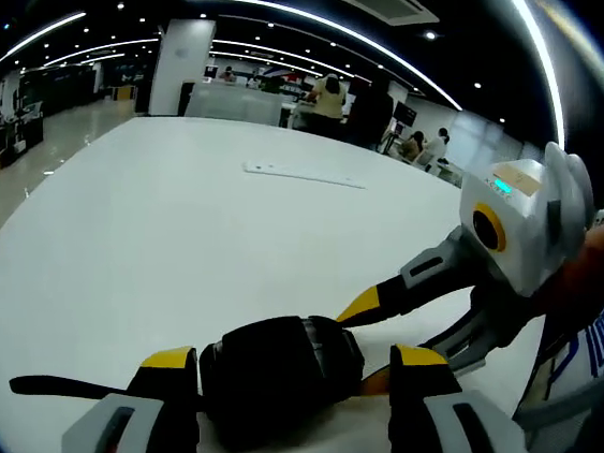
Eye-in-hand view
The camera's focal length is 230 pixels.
(1) I want the depth gap: how far behind the black tape measure seen at (279,378) is point (475,389)? Reply in plain English.
Solution: Just about 78mm.
(2) Give me the depth of point (477,212). Reply in plain English.
Solution: 114mm, roughly.
(3) Say the depth of point (135,150). Reply in plain English.
Solution: 378mm or so.
